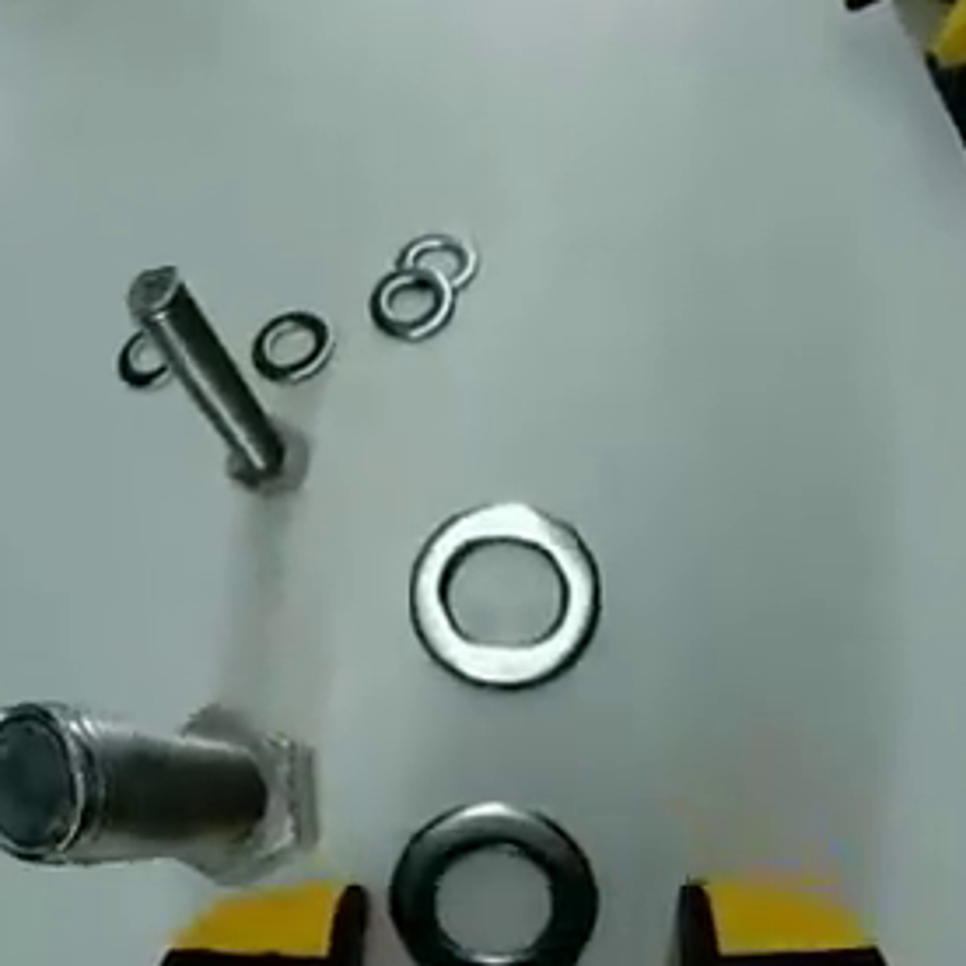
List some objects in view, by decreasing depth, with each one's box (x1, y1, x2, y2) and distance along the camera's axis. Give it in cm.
- metal washer: [396, 231, 480, 290], 16.9 cm
- metal washer: [116, 329, 172, 392], 16.2 cm
- metal washer: [410, 504, 602, 690], 14.4 cm
- metal bolt: [126, 266, 304, 490], 13.7 cm

